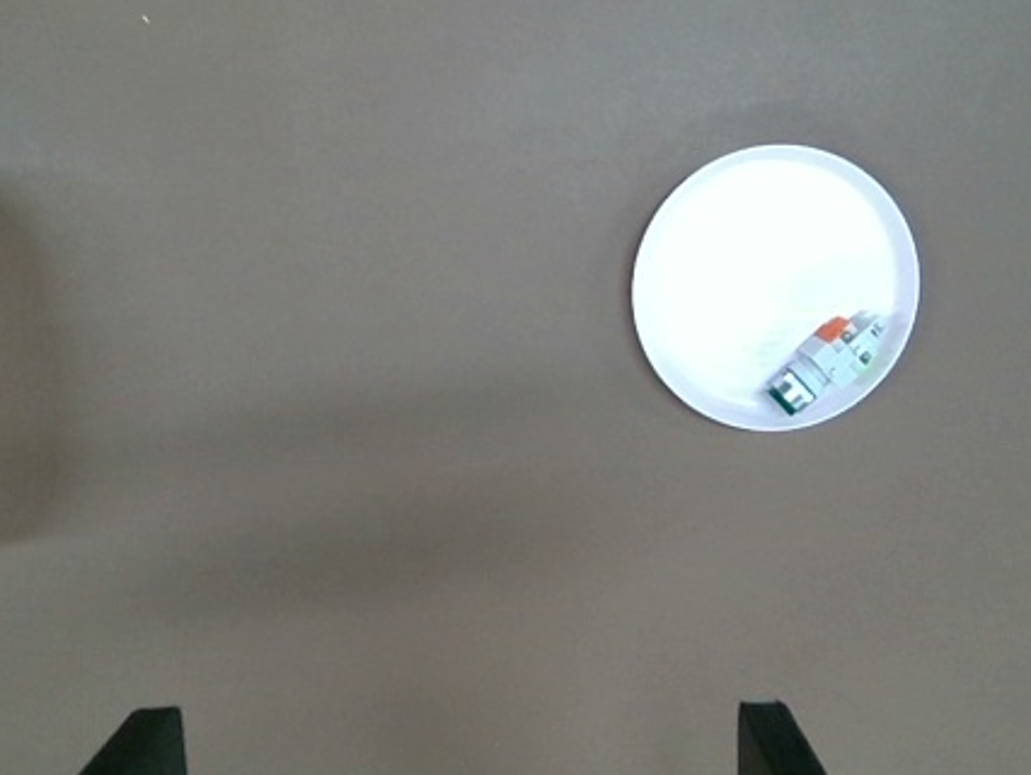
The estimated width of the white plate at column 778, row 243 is 0.18 meters.
